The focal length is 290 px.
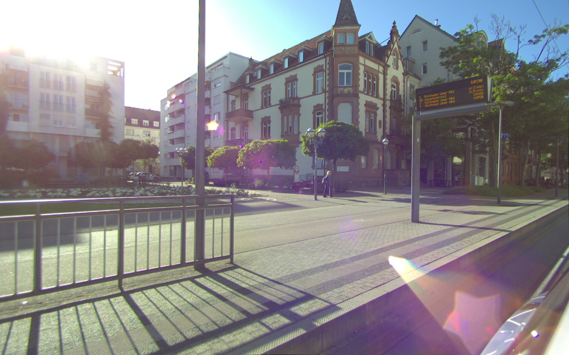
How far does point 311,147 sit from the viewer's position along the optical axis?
20908 mm

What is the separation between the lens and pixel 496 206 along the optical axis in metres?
11.5

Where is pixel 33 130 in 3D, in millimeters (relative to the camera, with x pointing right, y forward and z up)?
(-33082, 39412, 5600)

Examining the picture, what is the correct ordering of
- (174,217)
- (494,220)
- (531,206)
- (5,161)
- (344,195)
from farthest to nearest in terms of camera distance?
(5,161)
(344,195)
(531,206)
(174,217)
(494,220)

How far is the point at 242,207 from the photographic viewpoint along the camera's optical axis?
480 inches

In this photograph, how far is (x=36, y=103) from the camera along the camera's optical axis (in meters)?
39.6

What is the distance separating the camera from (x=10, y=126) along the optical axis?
126 feet

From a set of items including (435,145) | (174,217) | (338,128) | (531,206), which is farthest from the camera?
(435,145)

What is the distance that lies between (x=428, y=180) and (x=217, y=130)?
3223 centimetres

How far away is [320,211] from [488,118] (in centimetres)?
1533

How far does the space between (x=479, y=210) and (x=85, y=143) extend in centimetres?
4384

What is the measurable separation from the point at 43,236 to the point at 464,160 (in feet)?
135

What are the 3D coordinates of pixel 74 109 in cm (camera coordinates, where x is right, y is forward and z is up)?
(-2970, 4232, 890)

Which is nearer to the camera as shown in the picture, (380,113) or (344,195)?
(344,195)

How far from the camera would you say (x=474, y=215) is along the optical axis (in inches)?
343

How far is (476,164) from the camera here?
117 feet

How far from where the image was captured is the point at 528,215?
861cm

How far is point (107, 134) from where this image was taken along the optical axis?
4510cm

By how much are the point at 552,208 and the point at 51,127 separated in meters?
51.7

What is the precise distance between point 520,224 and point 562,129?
99.2ft

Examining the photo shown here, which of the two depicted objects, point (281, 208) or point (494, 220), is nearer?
point (494, 220)

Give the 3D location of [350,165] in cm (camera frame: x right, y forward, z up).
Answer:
(711, 3002, 84)

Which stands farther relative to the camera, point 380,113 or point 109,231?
point 380,113
